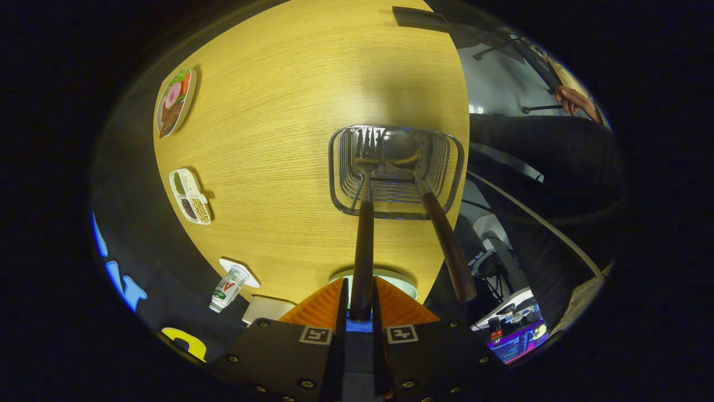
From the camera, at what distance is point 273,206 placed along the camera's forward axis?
279mm

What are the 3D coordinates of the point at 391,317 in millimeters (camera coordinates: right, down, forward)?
(17, 76, 83)

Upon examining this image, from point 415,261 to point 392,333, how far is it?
0.259 metres

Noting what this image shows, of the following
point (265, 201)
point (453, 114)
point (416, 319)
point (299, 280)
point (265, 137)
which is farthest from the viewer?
point (299, 280)

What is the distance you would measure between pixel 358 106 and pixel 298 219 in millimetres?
216

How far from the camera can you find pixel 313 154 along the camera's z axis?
0.229 meters

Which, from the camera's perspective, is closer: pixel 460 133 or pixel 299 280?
pixel 460 133

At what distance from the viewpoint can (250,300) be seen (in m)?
0.510

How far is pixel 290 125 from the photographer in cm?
21.0

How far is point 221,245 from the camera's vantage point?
0.360 metres

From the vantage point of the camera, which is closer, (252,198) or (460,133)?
(460,133)

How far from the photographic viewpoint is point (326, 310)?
0.092 metres

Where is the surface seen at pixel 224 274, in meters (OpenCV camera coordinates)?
(-0.488, 0.289, 0.443)

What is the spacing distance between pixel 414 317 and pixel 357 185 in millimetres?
193

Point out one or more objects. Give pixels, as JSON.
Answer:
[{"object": "fork", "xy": [363, 234]}, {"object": "wire cutlery holder", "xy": [340, 167]}, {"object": "already-placed spoon", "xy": [429, 195]}]

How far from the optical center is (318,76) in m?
0.170

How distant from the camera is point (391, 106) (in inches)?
7.26

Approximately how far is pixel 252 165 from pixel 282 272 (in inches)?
11.26
